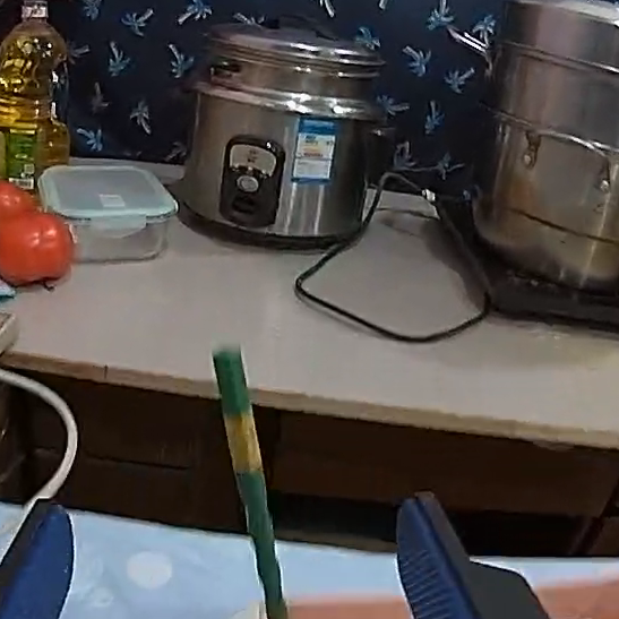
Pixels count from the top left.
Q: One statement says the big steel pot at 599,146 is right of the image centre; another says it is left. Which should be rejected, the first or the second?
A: the second
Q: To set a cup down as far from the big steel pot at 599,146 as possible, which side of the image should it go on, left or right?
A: left
